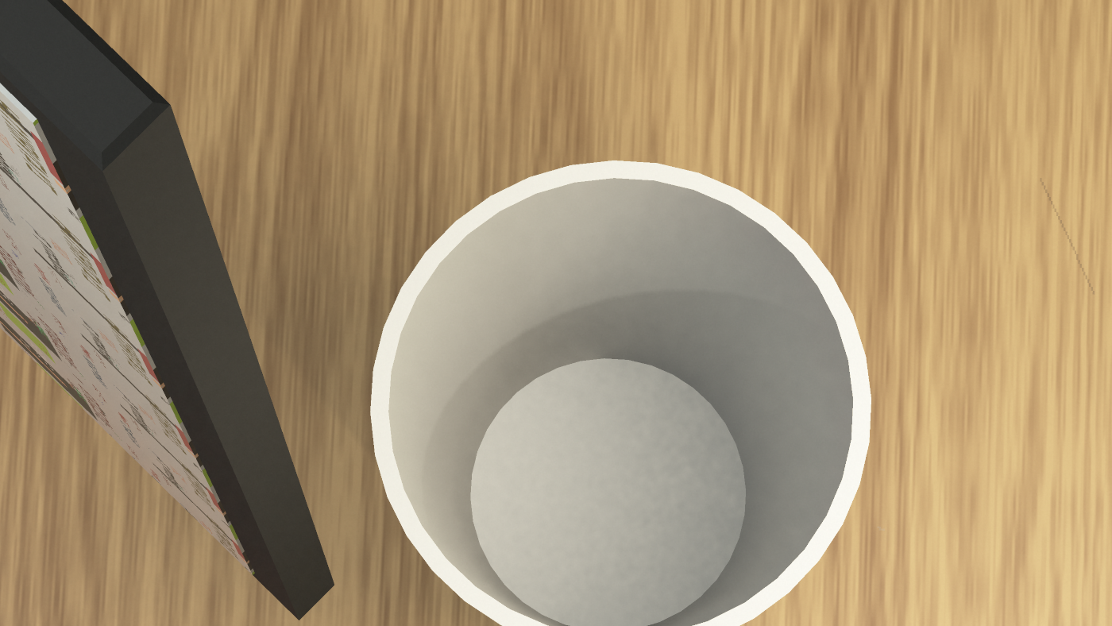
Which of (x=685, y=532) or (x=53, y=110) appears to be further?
(x=685, y=532)

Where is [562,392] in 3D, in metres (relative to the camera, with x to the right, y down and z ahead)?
(0.001, 0.015, 0.853)

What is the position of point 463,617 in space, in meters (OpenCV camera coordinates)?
(-0.017, 0.057, 0.849)

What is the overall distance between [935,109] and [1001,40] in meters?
0.019

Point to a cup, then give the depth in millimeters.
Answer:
[620,402], 853 millimeters

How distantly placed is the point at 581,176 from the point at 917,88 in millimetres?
136

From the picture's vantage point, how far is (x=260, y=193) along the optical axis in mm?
863

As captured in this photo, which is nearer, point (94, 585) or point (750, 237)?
point (750, 237)

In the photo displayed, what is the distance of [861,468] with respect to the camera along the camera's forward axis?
74.3cm

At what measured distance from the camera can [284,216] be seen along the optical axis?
0.863m

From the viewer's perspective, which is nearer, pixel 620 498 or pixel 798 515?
pixel 798 515

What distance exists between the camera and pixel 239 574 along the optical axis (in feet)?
2.790

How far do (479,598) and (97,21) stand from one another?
7.21 inches

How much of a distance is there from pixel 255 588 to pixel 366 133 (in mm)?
90

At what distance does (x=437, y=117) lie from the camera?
2.842ft

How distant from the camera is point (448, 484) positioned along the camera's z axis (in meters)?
0.816

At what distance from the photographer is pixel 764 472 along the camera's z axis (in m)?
0.829

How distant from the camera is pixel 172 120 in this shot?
0.382 m
